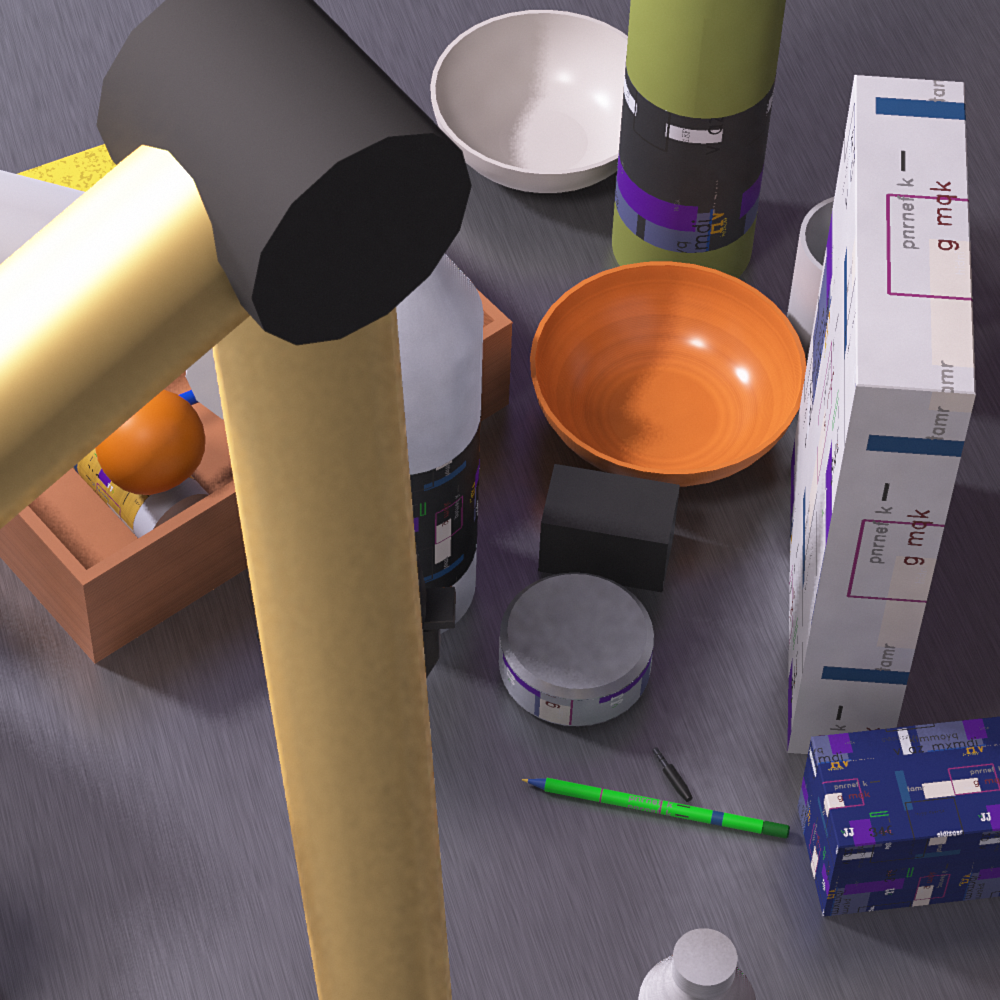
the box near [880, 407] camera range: 1.4 m
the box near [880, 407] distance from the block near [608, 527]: 0.3 m
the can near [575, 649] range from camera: 1.6 m
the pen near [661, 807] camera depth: 1.6 m
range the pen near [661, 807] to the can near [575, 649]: 0.1 m
